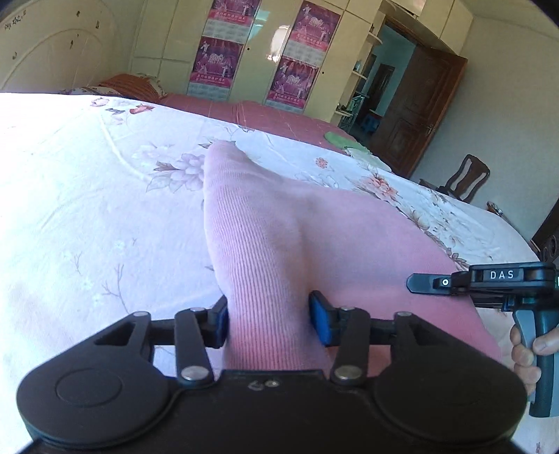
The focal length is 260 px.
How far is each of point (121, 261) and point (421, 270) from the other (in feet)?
0.81

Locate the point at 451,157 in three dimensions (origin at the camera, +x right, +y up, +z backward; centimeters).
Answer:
(201.8, 90.0, -233.9)

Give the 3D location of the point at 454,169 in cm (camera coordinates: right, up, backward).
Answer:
(201.2, 75.1, -230.7)

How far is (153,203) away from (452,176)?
2.98m

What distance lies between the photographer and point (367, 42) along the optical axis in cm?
212.9

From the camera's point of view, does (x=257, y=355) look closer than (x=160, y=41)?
Yes

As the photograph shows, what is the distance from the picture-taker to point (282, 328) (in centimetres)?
11.3

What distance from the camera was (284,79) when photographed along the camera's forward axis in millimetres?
2099

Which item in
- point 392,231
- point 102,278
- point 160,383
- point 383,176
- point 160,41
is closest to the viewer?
point 160,383

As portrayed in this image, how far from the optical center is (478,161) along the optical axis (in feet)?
6.49

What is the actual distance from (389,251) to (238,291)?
155 mm

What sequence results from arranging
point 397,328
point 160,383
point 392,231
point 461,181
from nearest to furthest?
point 160,383, point 397,328, point 392,231, point 461,181

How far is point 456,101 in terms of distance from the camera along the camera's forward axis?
2.17 meters

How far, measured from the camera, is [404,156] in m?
2.90

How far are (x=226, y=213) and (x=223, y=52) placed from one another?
233.1 cm

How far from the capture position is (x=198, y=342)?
0.249 ft

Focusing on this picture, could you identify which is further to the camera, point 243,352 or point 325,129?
point 325,129

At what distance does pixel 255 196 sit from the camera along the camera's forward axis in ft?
0.58

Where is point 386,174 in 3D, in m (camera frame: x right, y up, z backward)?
(0.245, 0.135, -0.513)

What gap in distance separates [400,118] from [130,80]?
316.2 cm

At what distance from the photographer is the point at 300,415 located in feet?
0.15

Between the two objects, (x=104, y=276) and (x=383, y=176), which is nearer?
(x=104, y=276)

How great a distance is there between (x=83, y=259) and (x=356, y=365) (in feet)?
0.58
